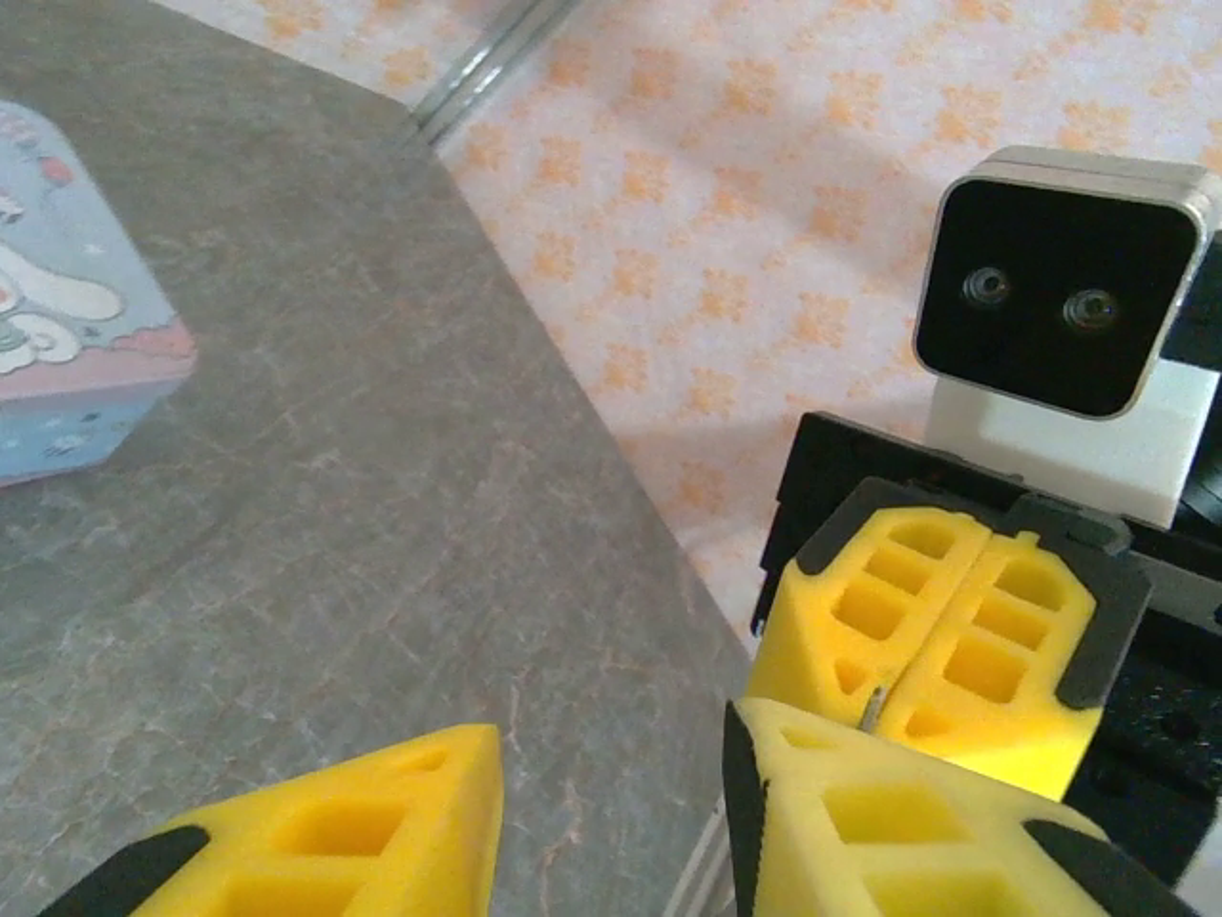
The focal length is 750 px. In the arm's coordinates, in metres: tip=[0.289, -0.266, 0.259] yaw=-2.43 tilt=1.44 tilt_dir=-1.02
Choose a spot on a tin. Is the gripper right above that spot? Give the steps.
Tin: at (77, 344)
Where the gripper would land: below the image
Gap right in the image ≈ -0.093 m
Gap up in the image ≈ 0.178 m
Image right, in the arm's axes = (cos(yaw), sin(yaw)) = (cos(-2.43), sin(-2.43)) = (-0.757, -0.653)
Image up, in the arm's axes = (-sin(yaw), cos(yaw)) = (0.653, -0.757)
Move = gap right × image right + gap up × image up = -0.093 × (-0.757, -0.653) + 0.178 × (0.653, -0.757) = (0.187, -0.074) m
New position = tip + move = (0.289, -0.266) + (0.187, -0.074) = (0.476, -0.340) m
Length of the move = √(0.187² + (-0.074)²) = 0.201 m
Lined up (within 0.02 m)? 0.201 ≥ 0.02, so no
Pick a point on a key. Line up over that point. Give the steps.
Key: at (873, 713)
Where the gripper would land: below the image
Gap right in the image ≈ 0.031 m
Gap up in the image ≈ 0.009 m
Image right, in the arm's axes = (cos(yaw), sin(yaw)) = (cos(-2.43), sin(-2.43)) = (-0.757, -0.653)
Image up, in the arm's axes = (-sin(yaw), cos(yaw)) = (0.653, -0.757)
Move = gap right × image right + gap up × image up = 0.031 × (-0.757, -0.653) + 0.009 × (0.653, -0.757) = (-0.018, -0.027) m
New position = tip + move = (0.289, -0.266) + (-0.018, -0.027) = (0.271, -0.293) m
Length of the move = √((-0.018)² + (-0.027)²) = 0.032 m
Lined up before moving (within 0.02 m)? 0.032 ≥ 0.02, so no
